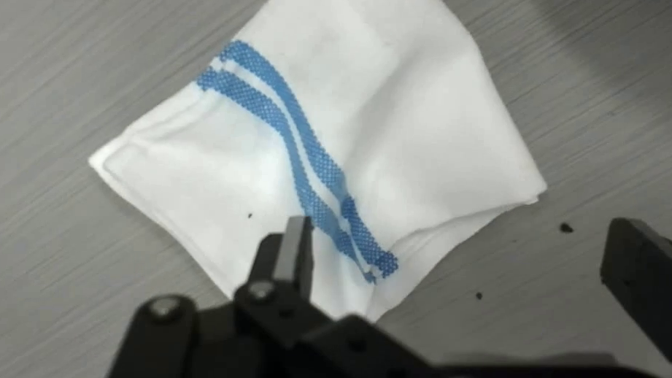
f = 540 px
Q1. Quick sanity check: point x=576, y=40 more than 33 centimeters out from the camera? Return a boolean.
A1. false

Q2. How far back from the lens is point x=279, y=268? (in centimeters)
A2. 12.9 centimeters

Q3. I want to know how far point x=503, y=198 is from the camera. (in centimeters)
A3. 23.7 centimeters

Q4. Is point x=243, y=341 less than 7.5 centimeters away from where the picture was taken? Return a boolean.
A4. false

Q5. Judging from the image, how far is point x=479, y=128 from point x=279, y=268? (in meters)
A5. 0.132 meters

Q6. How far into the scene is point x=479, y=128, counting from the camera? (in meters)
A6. 0.228 meters

